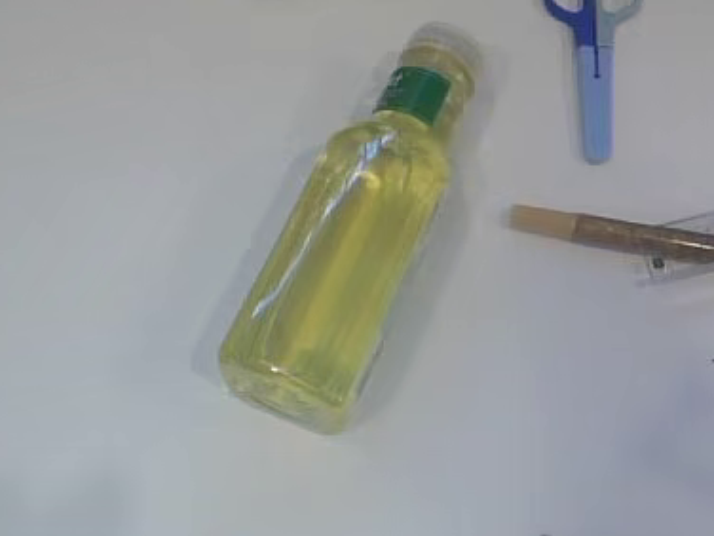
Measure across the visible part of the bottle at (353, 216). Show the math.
Physical size ≈ 5.7 cm
Edges: (302, 195), (421, 245)
Size in pixels = √((421 − 302)² + (245 − 195)²) = 129 px
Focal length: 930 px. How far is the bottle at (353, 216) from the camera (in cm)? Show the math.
Depth = focal length × physical size / size in pixels = 930 × 5.7 / 129 = 41.1 cm
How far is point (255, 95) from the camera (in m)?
0.493
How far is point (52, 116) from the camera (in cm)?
48.4
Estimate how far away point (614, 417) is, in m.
0.441
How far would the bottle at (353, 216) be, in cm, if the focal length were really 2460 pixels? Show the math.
Depth = focal length × physical size / size in pixels = 2460 × 5.7 / 129 = 108.7 cm
